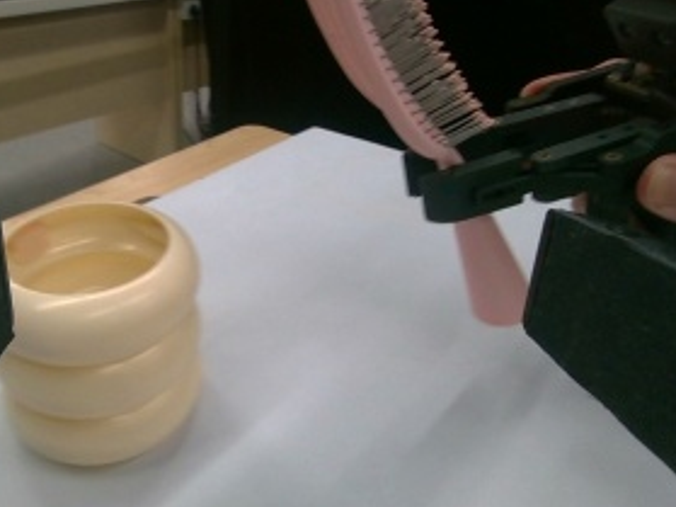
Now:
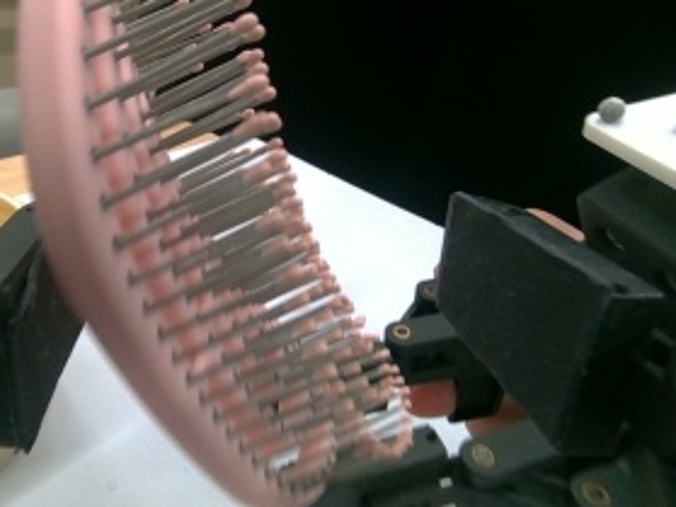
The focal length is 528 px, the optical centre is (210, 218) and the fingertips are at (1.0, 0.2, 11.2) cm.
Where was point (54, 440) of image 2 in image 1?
[209, 428]
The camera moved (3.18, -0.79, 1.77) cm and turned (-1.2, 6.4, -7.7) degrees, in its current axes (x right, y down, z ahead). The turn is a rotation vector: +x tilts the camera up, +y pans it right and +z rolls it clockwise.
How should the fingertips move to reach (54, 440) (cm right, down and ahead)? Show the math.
Same point in image 1: (209, 428)
Lens distortion: small
With the camera's turn undone = (209, 428) rotated by (1.2, -6.4, 7.7) degrees = (123, 411)
Parallax in x = 123 - 54 = 69 px
Pixels from centre = 123 - 210 = -87 px
Depth = (focal length · move right - pixels from centre · move ahead) / parallax = (528 · 3.18 - (-87) · 1.77) / 69 = (1679.04 - (-153.99)) / 69 = 1833.03 / 69 = 26.6 cm
Right of the camera = (x - centre x) · depth / focal length = (54 - 210) · 26.6 / 528 = -7.9 cm
Down from the camera = (y - centre y) · depth / focal length = (440 - 218) · 26.6 / 528 = 11.2 cm
From the fingertips = (right, down, depth) - fingertips = (-7.9, 11.2, 26.6) - (1.0, 0.2, 11.2) = (-8.9, 11.0, 15.4) cm
Between the fingers? no
